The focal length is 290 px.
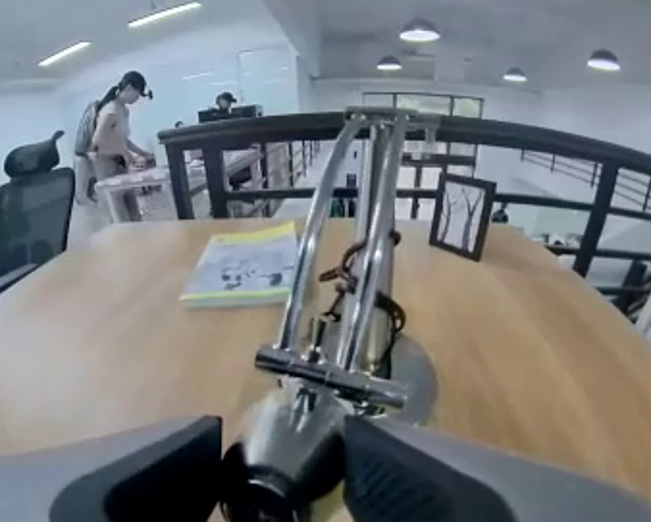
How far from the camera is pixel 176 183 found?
923mm

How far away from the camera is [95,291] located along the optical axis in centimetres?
43.2

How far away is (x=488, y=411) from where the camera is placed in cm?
25.7

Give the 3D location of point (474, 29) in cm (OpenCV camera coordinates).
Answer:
(312.0, -462.0, 478.8)

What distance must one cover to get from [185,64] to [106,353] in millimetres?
5526

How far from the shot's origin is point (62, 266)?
1.700ft

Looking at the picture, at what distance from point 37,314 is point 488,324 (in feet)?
2.376

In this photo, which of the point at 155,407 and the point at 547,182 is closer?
the point at 155,407

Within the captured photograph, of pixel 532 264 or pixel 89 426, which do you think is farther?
pixel 532 264

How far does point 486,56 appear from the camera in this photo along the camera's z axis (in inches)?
205.36

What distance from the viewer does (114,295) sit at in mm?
425

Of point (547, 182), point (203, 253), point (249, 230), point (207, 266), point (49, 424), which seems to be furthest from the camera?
point (547, 182)

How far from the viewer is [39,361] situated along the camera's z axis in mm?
273

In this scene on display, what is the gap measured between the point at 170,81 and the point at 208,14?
1.309 meters

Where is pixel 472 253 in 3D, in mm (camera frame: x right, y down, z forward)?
(285, -16, 542)

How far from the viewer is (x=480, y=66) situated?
17.638 feet

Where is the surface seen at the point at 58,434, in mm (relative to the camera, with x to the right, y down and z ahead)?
(-267, 178, 194)

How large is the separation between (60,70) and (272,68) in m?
4.118

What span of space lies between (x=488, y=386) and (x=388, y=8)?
6.318 m

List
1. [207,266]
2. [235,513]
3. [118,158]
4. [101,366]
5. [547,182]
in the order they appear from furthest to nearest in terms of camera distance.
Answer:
1. [547,182]
2. [118,158]
3. [207,266]
4. [101,366]
5. [235,513]

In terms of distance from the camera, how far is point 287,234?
22.66 inches

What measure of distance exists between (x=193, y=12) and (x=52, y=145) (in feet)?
15.385

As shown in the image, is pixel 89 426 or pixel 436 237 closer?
pixel 89 426
